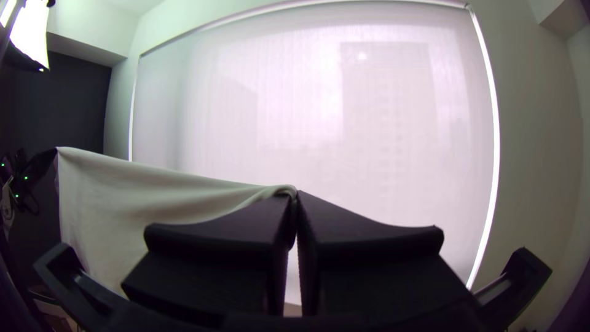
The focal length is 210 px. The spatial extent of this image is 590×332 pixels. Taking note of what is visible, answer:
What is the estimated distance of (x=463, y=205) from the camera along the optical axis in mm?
575

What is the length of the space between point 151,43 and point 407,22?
1.360 m

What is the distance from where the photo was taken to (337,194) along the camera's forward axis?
699mm

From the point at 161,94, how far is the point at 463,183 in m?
1.406

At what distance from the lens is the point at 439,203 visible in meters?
0.604

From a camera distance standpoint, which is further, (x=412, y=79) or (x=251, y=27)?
(x=251, y=27)

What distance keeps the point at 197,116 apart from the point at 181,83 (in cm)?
20.6

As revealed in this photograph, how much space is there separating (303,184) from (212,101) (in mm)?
499

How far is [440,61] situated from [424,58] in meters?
0.068

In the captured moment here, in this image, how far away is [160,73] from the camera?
92.4cm

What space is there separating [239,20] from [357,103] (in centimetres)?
62.2

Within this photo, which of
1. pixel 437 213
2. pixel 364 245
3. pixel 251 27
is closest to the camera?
pixel 364 245

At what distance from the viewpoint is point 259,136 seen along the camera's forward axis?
30.32 inches

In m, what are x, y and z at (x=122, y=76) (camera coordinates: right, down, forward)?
(-1.201, -0.448, 1.047)

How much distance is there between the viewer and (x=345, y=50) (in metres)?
0.692

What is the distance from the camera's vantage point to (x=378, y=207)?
2.177 ft

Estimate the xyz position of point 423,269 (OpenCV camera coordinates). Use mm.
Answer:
(29, 29, 34)

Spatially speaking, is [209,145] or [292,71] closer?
[292,71]

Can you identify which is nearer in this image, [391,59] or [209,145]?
[391,59]

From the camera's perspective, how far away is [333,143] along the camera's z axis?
2.308 ft

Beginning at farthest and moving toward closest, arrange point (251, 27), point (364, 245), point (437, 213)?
point (251, 27), point (437, 213), point (364, 245)

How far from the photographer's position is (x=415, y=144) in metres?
0.632

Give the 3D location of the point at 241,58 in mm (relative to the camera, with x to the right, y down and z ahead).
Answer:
(-219, -335, 795)
